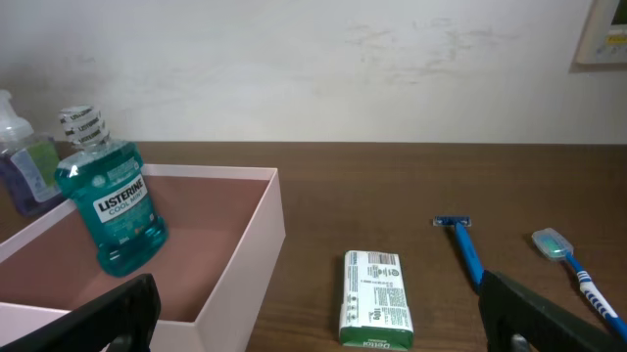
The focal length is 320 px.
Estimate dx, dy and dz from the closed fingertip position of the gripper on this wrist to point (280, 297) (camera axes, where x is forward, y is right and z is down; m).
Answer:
(0.210, -0.029, 0.083)

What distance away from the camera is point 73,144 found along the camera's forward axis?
0.28 m

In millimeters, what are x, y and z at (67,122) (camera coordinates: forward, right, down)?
(264, -204, -44)

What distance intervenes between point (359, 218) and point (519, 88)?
38.3cm

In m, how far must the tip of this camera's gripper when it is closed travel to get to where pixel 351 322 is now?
0.17

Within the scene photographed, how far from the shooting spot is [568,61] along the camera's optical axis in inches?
20.05

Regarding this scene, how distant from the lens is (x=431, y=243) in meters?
0.36

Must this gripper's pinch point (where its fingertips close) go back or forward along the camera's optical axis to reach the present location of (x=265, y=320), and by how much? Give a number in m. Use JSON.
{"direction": "forward", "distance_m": 0.189}

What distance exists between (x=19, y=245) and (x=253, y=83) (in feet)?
1.41

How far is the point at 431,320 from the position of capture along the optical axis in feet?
0.90

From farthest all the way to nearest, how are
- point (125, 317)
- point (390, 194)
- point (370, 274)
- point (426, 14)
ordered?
point (426, 14)
point (390, 194)
point (370, 274)
point (125, 317)

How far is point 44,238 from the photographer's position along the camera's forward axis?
0.28 m

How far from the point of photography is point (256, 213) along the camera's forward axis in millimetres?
275

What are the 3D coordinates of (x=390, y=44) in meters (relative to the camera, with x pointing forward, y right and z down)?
(0.533, 0.134, -0.220)

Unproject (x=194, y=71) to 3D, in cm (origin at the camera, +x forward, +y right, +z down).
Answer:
(59.9, -22.0, -19.5)

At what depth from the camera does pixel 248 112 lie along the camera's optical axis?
626 millimetres

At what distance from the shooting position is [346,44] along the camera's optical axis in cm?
54.2

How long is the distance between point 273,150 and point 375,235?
301 mm

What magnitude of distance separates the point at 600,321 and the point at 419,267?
0.15m

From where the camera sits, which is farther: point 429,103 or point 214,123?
point 214,123

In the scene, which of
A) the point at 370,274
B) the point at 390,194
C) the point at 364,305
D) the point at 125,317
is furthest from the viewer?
the point at 390,194

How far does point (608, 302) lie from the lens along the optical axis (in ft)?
0.92

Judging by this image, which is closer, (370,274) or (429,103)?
(370,274)

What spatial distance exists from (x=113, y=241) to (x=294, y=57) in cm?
40.8

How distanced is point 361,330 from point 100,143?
0.28 metres

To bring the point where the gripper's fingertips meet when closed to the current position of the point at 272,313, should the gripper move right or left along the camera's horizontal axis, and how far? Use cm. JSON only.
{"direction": "left", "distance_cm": 3.4}

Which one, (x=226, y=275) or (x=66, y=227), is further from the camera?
(x=66, y=227)
